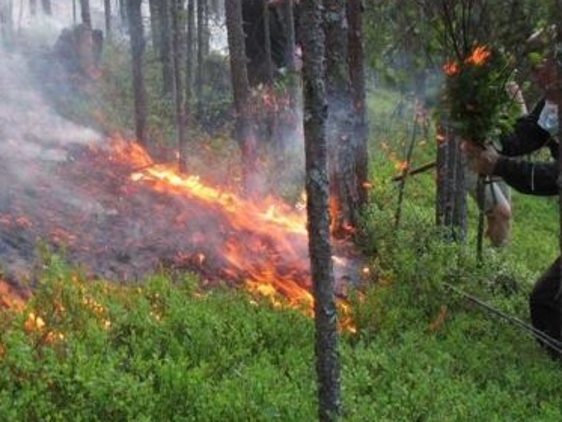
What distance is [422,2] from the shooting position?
531 cm

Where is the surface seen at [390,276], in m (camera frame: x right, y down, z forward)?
(1.09, 0.65, 8.50)

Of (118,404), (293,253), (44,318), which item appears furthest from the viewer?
(293,253)

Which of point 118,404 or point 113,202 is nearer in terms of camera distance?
point 118,404

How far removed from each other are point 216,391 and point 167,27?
33.9 feet

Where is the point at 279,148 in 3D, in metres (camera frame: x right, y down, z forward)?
(-0.04, -1.14, 14.64)

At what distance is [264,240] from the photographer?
32.2 feet

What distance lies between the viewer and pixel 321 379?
5022 mm

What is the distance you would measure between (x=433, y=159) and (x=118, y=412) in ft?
51.5

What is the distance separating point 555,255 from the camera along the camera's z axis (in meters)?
14.4

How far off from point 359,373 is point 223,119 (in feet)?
39.4

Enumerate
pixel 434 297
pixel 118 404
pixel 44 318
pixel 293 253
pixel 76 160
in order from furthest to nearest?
1. pixel 76 160
2. pixel 293 253
3. pixel 434 297
4. pixel 44 318
5. pixel 118 404

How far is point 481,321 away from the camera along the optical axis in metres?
7.77

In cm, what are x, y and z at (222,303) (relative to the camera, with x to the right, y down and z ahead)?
(-51, 78, 699)

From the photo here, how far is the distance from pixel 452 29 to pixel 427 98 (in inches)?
58.1

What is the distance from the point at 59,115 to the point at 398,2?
7.55 m

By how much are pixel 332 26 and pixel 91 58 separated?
39.2 feet

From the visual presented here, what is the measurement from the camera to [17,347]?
5089 mm

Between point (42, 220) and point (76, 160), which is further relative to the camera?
point (76, 160)

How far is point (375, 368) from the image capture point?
6.37 metres

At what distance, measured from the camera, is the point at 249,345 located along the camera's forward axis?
6297mm

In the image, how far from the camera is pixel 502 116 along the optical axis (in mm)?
6828

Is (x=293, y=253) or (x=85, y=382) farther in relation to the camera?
(x=293, y=253)
